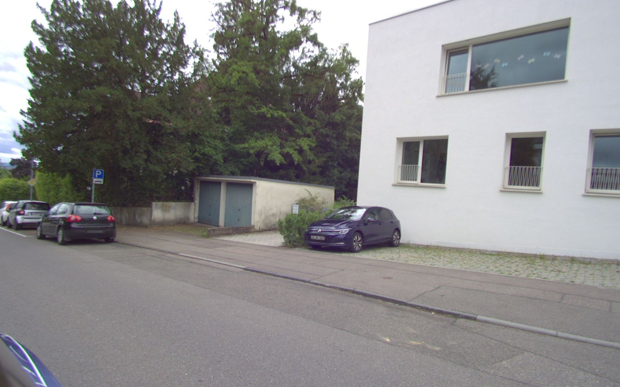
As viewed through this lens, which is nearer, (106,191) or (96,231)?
(96,231)

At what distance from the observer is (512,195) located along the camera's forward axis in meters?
11.4

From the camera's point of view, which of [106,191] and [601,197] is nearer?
[601,197]

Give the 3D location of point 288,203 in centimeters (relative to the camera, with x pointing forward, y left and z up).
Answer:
(1753, 113, -48)

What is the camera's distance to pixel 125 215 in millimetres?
19103

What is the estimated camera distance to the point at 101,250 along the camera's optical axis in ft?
34.5

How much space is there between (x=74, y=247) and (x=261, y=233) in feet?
23.9

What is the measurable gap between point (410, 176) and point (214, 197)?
10313 millimetres

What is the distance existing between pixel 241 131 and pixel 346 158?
441 inches

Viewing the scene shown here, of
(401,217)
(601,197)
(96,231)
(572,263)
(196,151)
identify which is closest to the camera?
(572,263)

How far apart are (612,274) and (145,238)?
1444 cm

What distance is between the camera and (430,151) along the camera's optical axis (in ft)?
105

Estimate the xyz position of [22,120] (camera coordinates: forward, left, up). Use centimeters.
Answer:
(1447, 1254, 310)

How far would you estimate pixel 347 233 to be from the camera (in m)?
10.1

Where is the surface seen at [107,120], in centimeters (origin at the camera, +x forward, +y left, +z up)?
(1846, 1117, 392)

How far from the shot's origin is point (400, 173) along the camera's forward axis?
14.3 m

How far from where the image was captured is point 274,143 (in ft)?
65.9

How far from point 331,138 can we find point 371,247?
13.8 meters

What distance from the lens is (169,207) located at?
1810 centimetres

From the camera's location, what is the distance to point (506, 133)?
1158 cm

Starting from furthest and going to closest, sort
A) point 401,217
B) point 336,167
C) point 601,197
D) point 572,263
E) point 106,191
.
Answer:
1. point 336,167
2. point 106,191
3. point 401,217
4. point 601,197
5. point 572,263

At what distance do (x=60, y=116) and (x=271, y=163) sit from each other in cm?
1168

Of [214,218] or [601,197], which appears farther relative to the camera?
[214,218]
